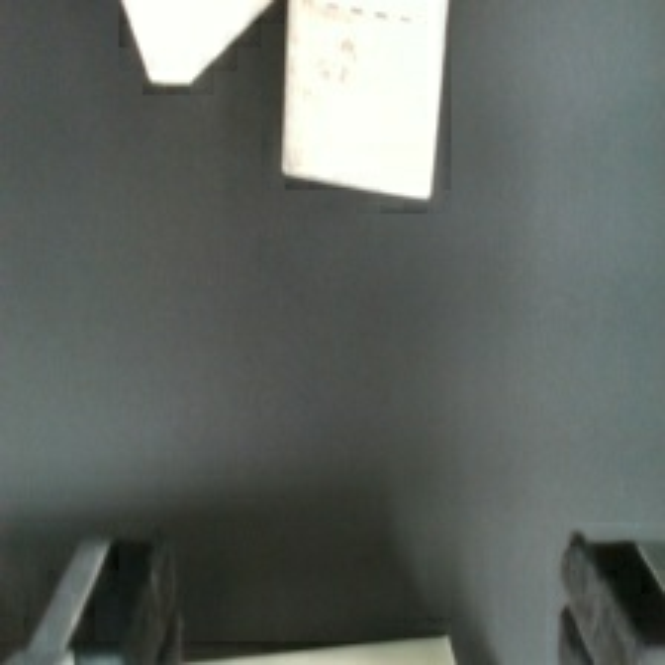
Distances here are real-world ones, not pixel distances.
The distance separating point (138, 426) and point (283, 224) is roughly five centimetres.
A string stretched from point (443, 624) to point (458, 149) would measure eight centimetres.
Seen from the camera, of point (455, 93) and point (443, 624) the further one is point (443, 624).
